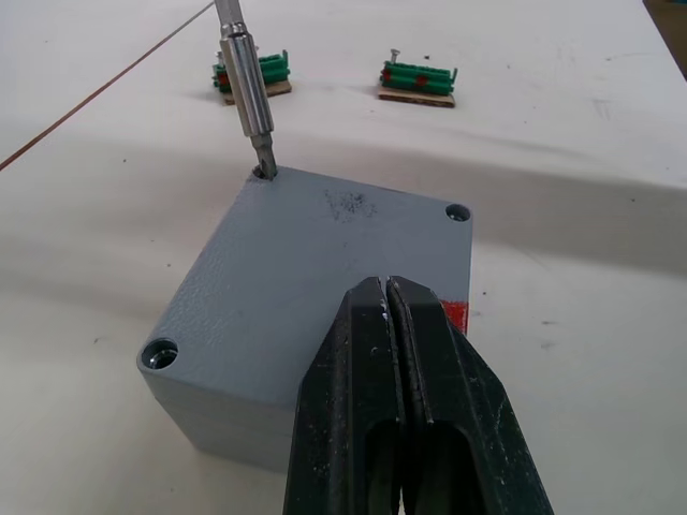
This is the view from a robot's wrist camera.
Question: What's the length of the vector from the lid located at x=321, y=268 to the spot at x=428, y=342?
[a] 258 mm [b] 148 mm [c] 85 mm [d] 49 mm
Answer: d

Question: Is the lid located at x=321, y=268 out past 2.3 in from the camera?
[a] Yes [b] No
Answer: a

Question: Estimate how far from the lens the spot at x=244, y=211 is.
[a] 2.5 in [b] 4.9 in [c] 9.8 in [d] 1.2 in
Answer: b

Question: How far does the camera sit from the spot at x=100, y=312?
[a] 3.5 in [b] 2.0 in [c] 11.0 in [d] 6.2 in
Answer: d

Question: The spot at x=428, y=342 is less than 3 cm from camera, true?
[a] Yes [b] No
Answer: b

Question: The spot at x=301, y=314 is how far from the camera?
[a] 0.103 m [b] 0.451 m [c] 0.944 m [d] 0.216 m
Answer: a

